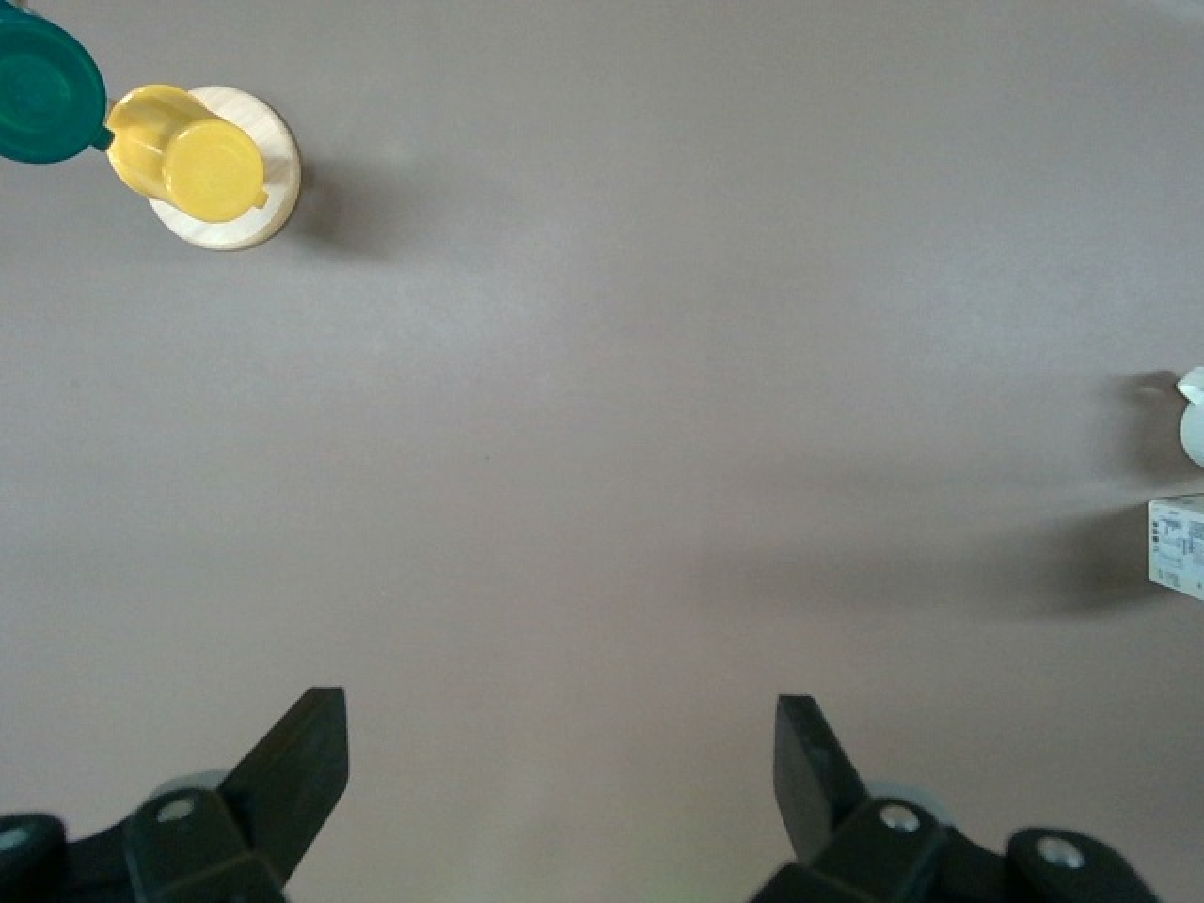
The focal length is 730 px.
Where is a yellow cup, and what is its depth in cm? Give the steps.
Location: (185, 158)
Edge pixels: (159, 198), (215, 115)
Size in pixels = √((215 − 159)² + (198 − 115)²) = 100 px
Real size ≈ 6.5 cm
Depth = focal length × real size ÷ size in pixels = 730 × 6.5 ÷ 100 = 47.5 cm
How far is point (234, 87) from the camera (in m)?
0.603
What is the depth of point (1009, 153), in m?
0.587
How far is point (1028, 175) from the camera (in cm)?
58.9
